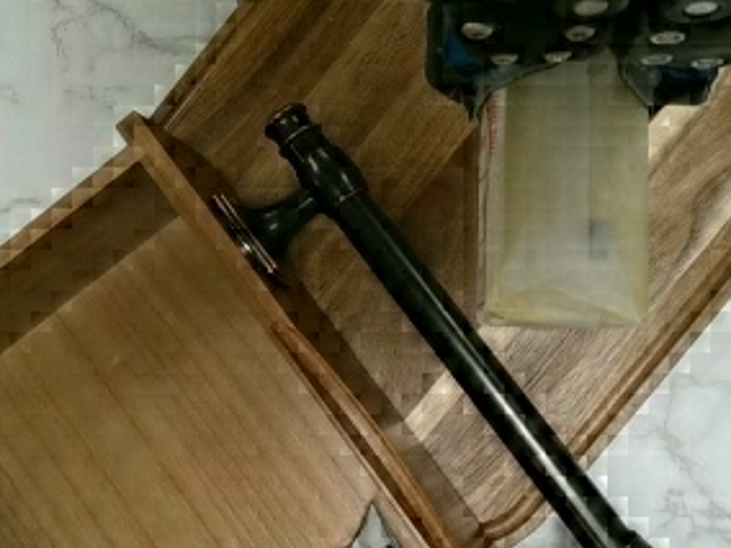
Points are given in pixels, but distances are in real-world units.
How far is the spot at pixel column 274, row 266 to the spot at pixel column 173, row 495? In the real scene, the spot at pixel column 274, row 266 and the spot at pixel column 173, row 495 are separated by 15.9 cm, point to point.
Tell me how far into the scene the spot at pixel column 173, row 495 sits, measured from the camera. The scene depth at the spot at pixel column 173, row 495 is 44.3 cm.
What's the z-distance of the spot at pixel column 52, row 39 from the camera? The spot at pixel column 52, row 39 sits 49.3 cm from the camera.
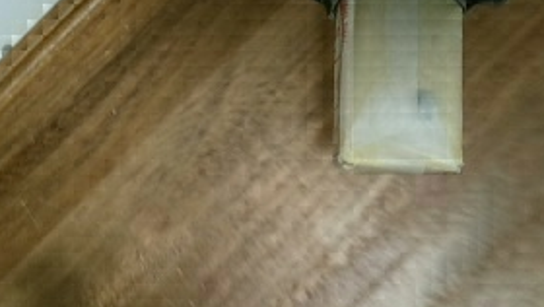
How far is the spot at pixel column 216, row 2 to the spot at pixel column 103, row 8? In the real scene, the spot at pixel column 216, row 2 and the spot at pixel column 103, row 8 are separated by 4.7 cm, point to point.
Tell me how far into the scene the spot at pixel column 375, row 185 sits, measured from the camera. The scene depth at the spot at pixel column 375, row 185 is 22.8 cm.
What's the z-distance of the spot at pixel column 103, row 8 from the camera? The spot at pixel column 103, row 8 sits 24.4 cm from the camera.
